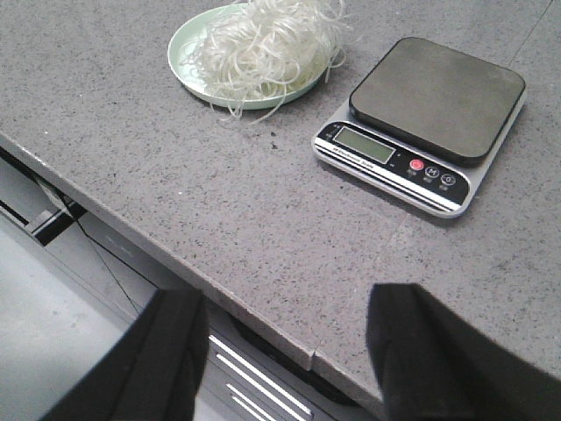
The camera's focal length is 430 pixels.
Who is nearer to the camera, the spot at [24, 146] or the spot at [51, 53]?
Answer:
the spot at [24, 146]
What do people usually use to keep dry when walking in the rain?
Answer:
An umbrella or raincoat
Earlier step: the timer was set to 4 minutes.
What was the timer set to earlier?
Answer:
4 minutes
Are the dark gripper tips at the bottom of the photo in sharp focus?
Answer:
No, they look blurry compared with the countertop.
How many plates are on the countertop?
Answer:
One
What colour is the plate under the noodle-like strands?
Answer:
Pale green
